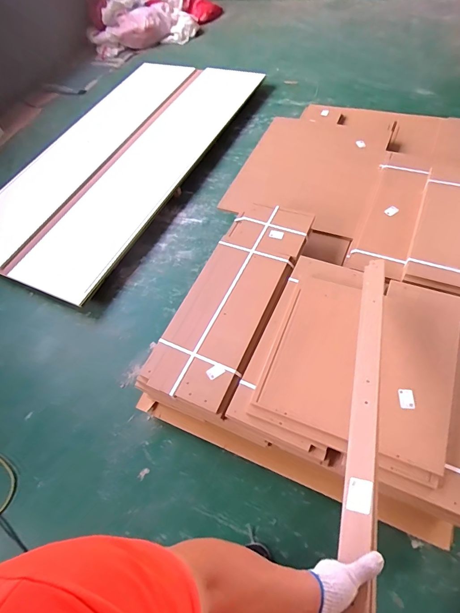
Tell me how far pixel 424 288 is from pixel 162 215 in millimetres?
1494

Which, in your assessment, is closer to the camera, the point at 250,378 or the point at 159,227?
the point at 250,378

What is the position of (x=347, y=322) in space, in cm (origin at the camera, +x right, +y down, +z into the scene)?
(42.0, 5.8, 126.2)

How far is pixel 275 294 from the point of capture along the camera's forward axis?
4.926 feet

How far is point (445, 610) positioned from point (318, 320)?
3.249 feet

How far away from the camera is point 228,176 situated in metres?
2.340

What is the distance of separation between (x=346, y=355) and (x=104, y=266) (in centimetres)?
141.1

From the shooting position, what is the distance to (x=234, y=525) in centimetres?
131.5

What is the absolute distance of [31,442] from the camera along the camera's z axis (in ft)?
5.198

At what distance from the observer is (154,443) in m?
1.504

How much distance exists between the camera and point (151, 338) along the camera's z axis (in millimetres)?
1785

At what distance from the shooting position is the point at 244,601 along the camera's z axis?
1.411 ft

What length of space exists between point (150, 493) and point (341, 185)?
1.713 metres

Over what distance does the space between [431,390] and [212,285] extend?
2.957 feet

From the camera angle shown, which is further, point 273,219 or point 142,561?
point 273,219

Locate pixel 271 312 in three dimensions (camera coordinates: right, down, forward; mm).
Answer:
(173, 25, 1461)

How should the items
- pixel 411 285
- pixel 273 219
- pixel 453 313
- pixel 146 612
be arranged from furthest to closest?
pixel 273 219 > pixel 411 285 > pixel 453 313 > pixel 146 612

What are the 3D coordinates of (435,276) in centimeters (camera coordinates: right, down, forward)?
(85.8, -12.6, 147.8)

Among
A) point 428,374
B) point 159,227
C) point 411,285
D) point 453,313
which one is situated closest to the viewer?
point 428,374

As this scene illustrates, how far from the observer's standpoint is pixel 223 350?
4.491ft

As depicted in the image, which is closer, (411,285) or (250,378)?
(250,378)

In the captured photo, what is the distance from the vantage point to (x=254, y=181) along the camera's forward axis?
6.306 ft

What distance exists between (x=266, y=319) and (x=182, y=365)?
38.3cm
